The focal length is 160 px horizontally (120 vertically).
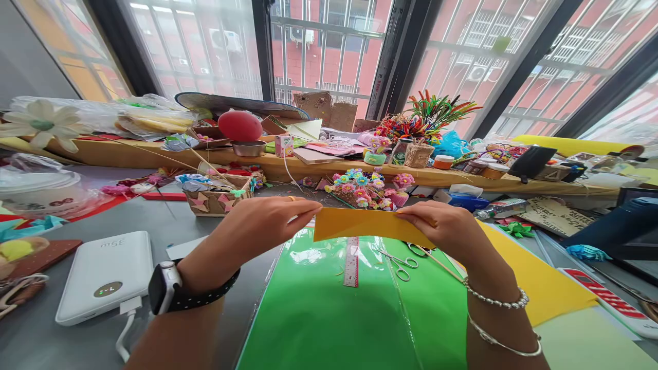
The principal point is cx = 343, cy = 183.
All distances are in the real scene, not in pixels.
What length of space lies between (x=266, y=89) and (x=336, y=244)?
111.9cm

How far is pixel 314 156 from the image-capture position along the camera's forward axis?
0.546 metres

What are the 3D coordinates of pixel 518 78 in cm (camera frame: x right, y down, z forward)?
(95.9, -76.2, 89.1)

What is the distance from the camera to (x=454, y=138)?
70.2cm

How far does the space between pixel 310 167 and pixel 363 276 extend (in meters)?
0.410

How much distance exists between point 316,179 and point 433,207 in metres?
0.495

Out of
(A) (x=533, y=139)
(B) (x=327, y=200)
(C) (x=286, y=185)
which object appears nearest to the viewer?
(B) (x=327, y=200)

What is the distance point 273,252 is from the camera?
316 mm

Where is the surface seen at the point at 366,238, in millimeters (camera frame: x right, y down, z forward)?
(54, 175, 380)

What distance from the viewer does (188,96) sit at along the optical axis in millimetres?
692

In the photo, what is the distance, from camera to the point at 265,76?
2.879ft

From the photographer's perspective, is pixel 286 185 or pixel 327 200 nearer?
pixel 327 200

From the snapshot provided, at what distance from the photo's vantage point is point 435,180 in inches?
23.20

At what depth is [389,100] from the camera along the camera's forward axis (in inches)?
37.81

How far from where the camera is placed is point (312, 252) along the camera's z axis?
0.331m

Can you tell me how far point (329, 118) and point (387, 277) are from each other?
1067mm

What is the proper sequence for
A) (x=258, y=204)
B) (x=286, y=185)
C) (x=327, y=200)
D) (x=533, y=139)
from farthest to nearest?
(x=533, y=139), (x=286, y=185), (x=327, y=200), (x=258, y=204)

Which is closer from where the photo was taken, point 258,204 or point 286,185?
point 258,204

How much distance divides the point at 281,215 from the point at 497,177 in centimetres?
72.9

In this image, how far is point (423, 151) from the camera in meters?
0.548

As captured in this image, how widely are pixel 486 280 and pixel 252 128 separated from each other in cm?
61.8

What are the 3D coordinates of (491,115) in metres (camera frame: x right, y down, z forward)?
(0.924, -0.554, 1.016)
